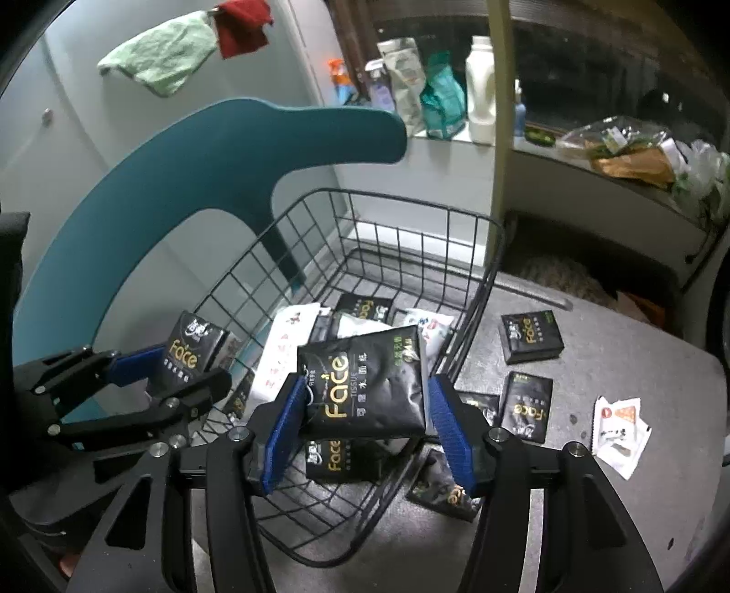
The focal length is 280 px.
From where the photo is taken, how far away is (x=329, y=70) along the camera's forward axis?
0.681 metres

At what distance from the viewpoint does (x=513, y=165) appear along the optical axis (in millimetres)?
631

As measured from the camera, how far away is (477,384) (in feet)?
0.810

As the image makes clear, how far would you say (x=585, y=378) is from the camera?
214 mm

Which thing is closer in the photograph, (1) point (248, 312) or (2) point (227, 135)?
(2) point (227, 135)

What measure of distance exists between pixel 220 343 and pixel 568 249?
0.932m

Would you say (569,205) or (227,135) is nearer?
(227,135)

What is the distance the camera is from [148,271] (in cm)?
49.7

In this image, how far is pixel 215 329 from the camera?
142mm

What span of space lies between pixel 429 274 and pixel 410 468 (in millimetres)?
223

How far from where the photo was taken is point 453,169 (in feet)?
2.445

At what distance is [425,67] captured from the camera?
55.5cm

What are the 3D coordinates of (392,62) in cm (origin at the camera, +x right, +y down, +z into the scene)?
(7.0, -61.8, 52.2)

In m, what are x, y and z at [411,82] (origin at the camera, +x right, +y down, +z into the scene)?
(0.127, -0.601, 0.584)

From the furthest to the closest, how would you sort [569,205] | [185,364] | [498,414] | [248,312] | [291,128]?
1. [248,312]
2. [569,205]
3. [291,128]
4. [498,414]
5. [185,364]

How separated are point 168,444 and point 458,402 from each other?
0.324 ft

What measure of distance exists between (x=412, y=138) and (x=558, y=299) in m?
0.674
